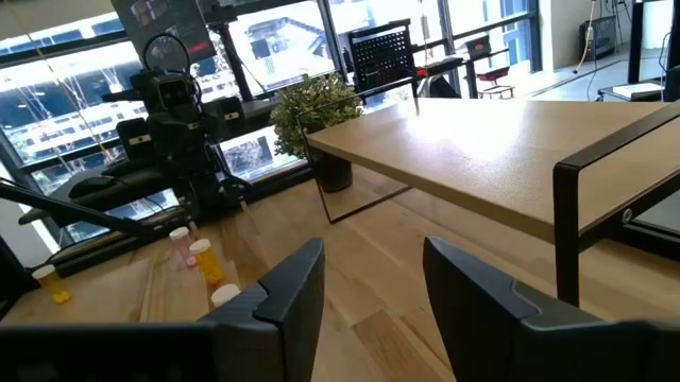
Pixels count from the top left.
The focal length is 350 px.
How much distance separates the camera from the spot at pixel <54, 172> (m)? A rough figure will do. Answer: 2.37
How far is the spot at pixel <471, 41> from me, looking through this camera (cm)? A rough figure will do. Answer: 295
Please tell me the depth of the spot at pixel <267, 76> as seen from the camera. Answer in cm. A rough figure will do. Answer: 281
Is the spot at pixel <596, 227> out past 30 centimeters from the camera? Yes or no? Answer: no
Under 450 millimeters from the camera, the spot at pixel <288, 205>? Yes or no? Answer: no
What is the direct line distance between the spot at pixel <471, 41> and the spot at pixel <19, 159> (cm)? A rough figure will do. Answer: 351
